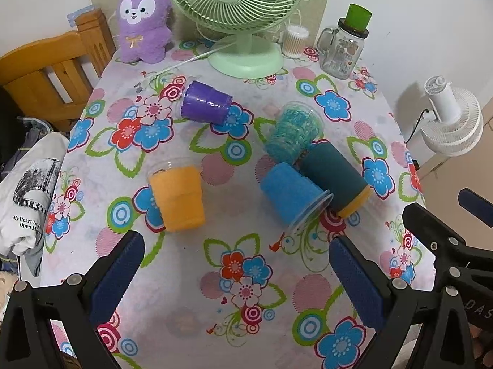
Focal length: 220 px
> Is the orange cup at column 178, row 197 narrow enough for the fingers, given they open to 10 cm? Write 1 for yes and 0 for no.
1
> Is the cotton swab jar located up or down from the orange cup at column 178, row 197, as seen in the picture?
up
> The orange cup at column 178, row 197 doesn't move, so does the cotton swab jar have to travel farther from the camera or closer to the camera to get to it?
closer
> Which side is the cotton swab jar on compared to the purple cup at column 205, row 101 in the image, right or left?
right
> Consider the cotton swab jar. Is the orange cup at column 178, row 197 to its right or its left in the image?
left
